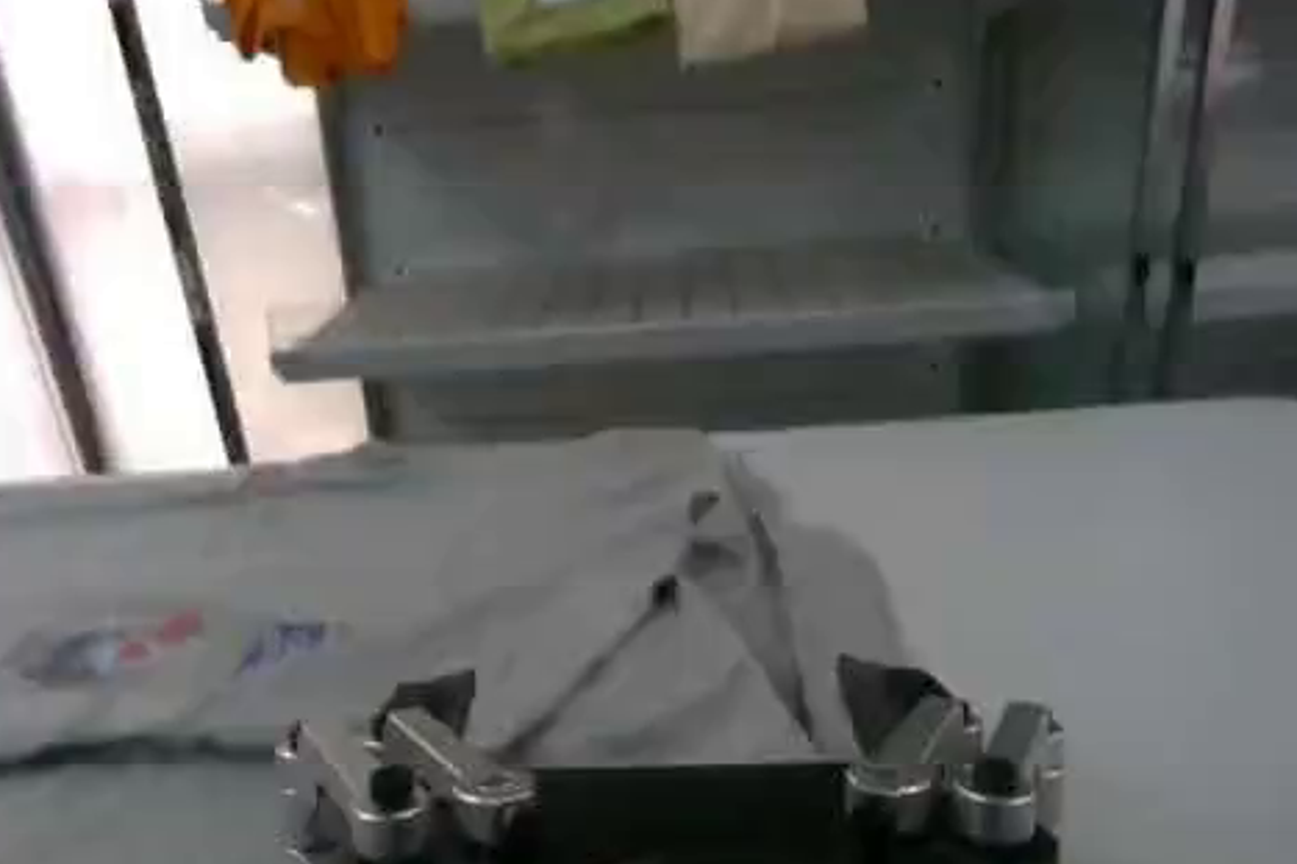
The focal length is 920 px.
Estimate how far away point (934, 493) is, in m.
0.423
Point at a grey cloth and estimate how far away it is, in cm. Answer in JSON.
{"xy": [40, 657], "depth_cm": 35.0}
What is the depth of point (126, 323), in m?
1.692
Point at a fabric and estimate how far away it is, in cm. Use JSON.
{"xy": [751, 6], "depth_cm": 89.3}
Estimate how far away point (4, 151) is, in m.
1.583
